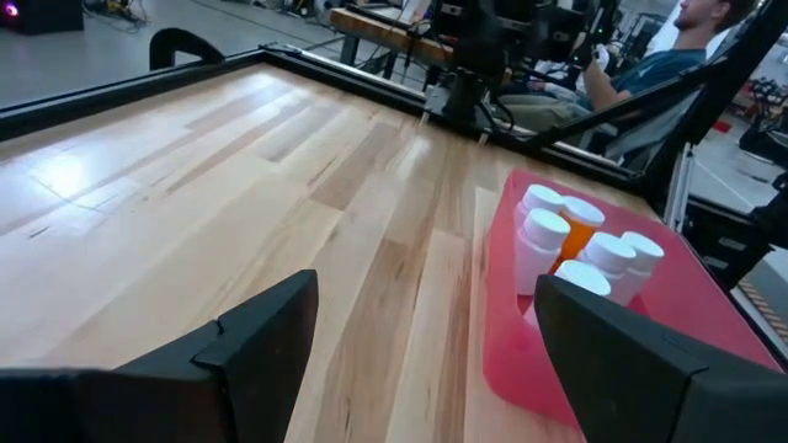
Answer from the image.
| the shallow red plastic tray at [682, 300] left-right relation to gripper | right |
| camera depth of the shallow red plastic tray | 35.4 cm |
| the shallow red plastic tray up/down offset (gripper frame) | down by 12.9 cm |
